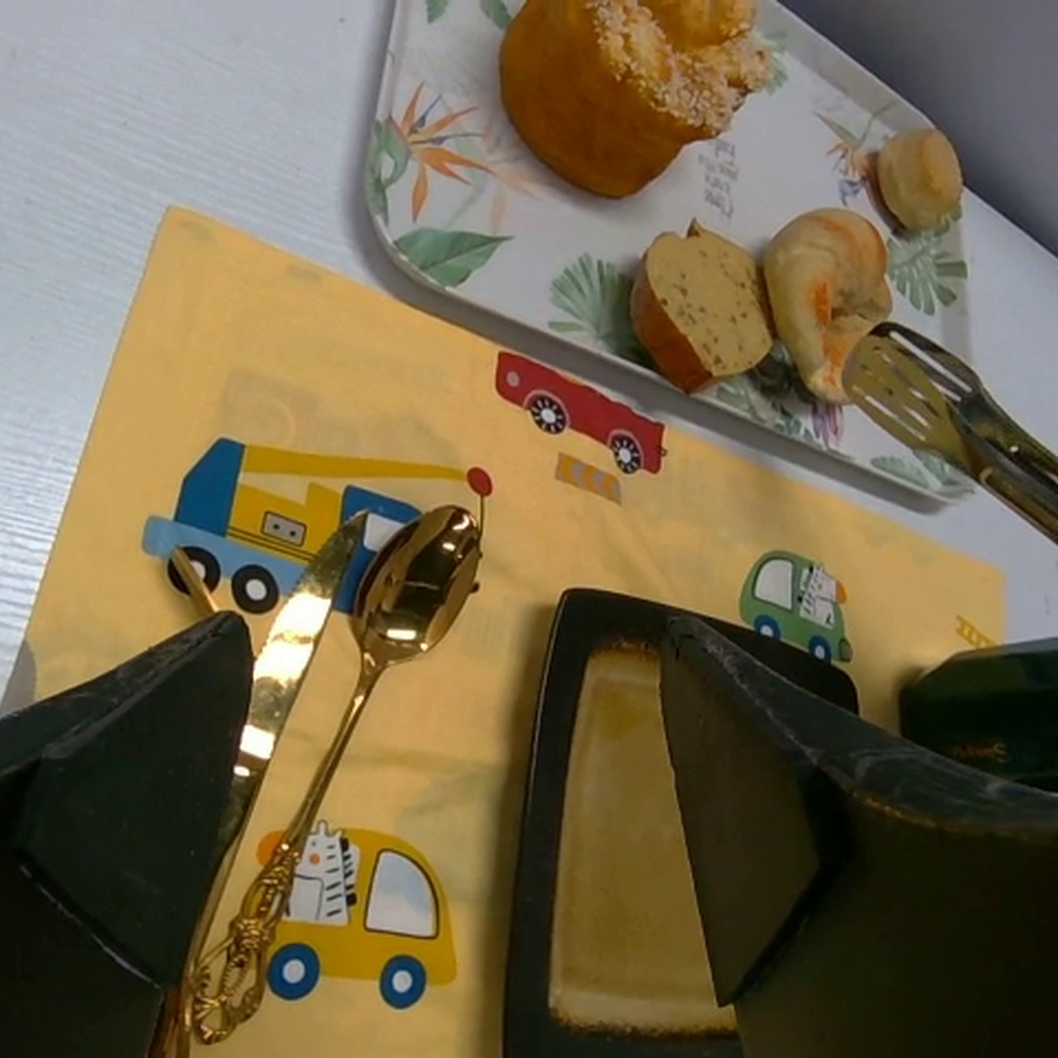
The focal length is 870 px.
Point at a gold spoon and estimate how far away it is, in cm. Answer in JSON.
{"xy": [419, 583], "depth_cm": 32.9}
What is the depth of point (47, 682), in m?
0.281
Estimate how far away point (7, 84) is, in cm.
31.5
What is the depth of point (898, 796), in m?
0.071
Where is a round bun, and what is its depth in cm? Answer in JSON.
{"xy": [920, 166], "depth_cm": 56.8}
